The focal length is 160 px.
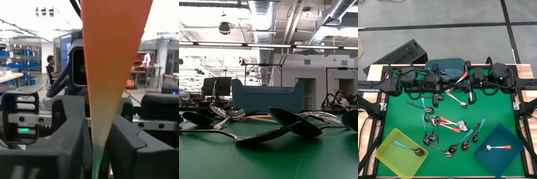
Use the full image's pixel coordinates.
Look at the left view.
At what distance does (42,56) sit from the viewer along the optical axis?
5217 millimetres

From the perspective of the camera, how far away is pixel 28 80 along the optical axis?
5.067m

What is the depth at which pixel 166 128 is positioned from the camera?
0.566 feet

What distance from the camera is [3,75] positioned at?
2.596m

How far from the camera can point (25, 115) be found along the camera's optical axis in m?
0.158

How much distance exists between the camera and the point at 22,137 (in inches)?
6.43

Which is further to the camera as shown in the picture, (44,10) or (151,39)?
(151,39)

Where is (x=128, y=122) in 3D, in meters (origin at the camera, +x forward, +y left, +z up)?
(0.087, -0.020, -0.017)

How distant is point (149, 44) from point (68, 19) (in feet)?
9.416

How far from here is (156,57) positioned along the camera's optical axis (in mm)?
5599

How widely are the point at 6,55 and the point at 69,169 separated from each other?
5754 millimetres

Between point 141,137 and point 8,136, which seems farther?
point 8,136

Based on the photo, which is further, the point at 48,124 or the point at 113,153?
the point at 48,124

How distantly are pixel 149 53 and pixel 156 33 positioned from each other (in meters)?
0.671

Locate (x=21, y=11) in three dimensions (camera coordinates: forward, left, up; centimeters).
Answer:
(458.0, 201.4, 229.1)

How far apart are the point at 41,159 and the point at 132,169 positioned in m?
0.050

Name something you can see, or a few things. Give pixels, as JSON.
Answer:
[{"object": "orange handle", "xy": [95, 144]}]

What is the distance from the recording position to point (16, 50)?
16.756 ft
